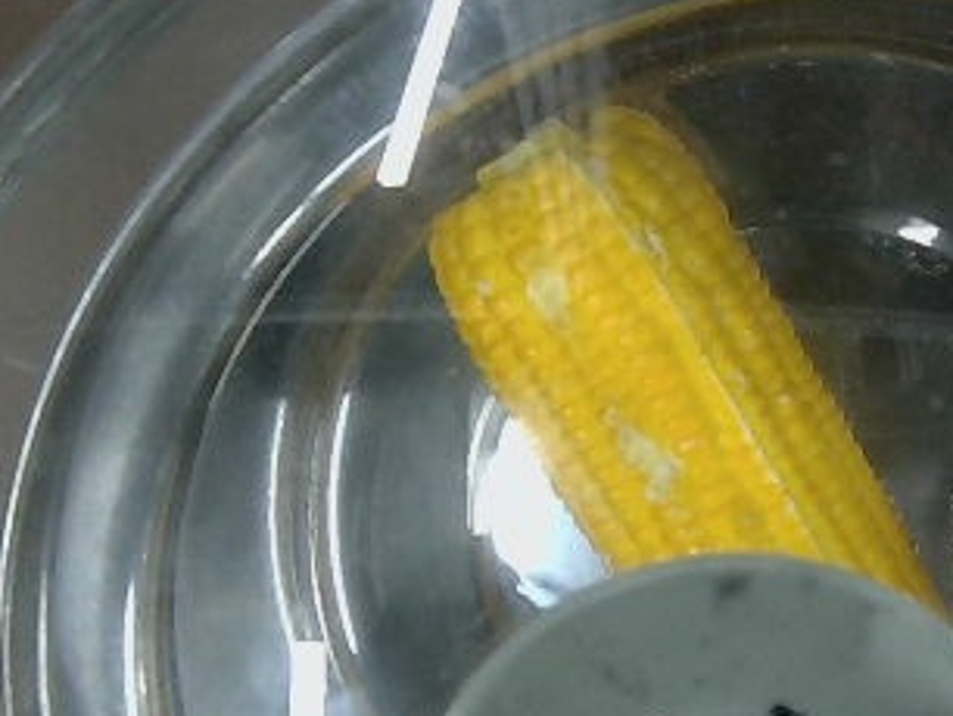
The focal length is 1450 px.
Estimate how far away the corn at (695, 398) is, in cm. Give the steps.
True span ≈ 5.0 cm
Opposite edges: (548, 482), (800, 339)
Span in the image = √((800 - 548)² + (482 - 339)²) = 290 px
Depth = focal length × true span / span in the image = 1450 × 5.0 / 290 = 25.0 cm
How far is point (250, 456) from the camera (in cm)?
23.7
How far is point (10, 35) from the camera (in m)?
0.33
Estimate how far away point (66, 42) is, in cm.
19.7
